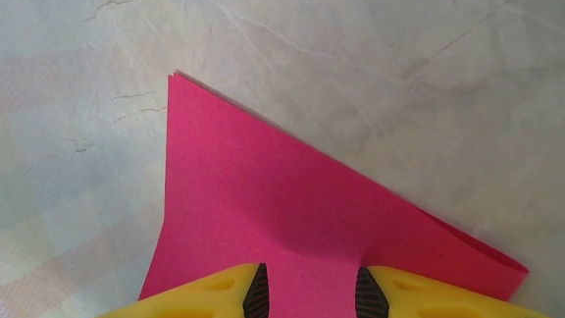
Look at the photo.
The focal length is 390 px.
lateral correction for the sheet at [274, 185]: Left.
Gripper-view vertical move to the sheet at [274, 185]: Up.
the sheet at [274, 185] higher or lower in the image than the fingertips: Higher.
